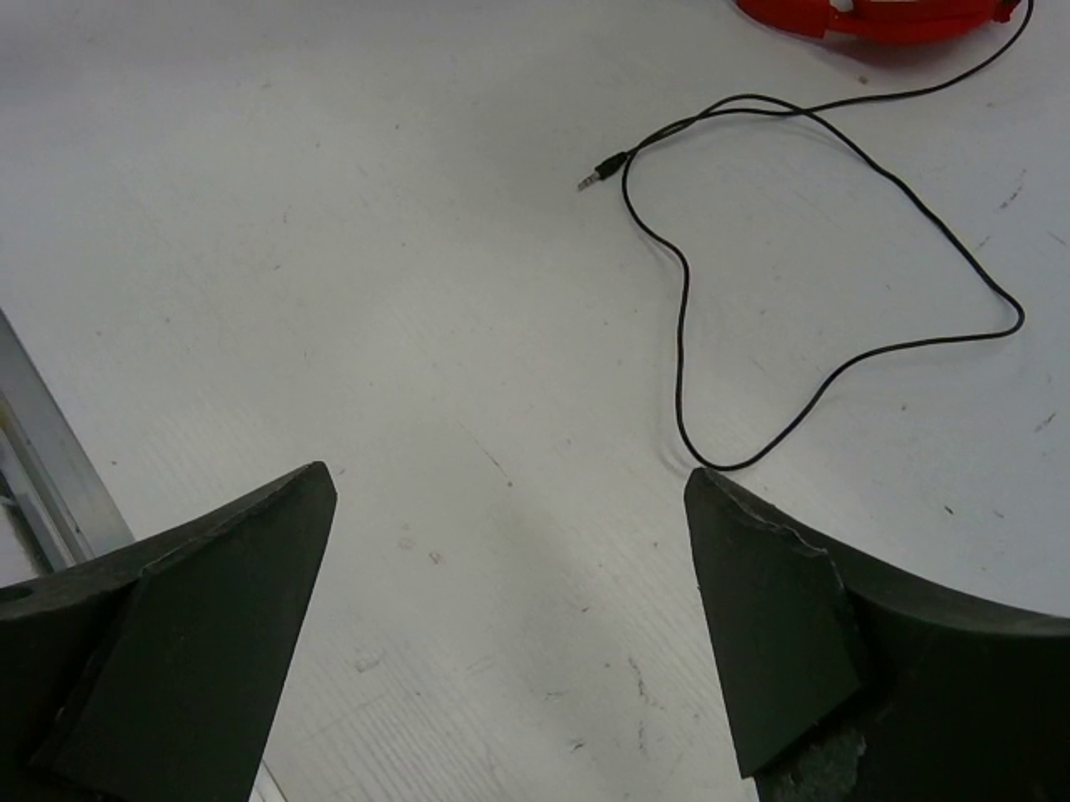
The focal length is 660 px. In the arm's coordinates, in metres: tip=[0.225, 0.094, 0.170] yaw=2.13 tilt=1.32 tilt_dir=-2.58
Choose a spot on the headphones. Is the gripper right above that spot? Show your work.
Headphones: at (905, 24)
Spot straight below the gripper: (532, 594)
Offset right in the picture ≈ 0.217 m
Offset up in the picture ≈ 0.317 m
Picture right, in the arm's axes = (cos(yaw), sin(yaw)) = (cos(2.13), sin(2.13)) = (-0.531, 0.848)
Picture up, in the arm's axes = (-sin(yaw), cos(yaw)) = (-0.848, -0.531)
Move = offset right × picture right + offset up × picture up = 0.217 × (-0.531, 0.848) + 0.317 × (-0.848, -0.531) = (-0.384, 0.016) m
New position = tip + move = (0.225, 0.094) + (-0.384, 0.016) = (-0.159, 0.110) m
Length of the move = √((-0.384)² + 0.016²) = 0.384 m
Lined up (within 0.02 m)? 0.384 ≥ 0.02, so no
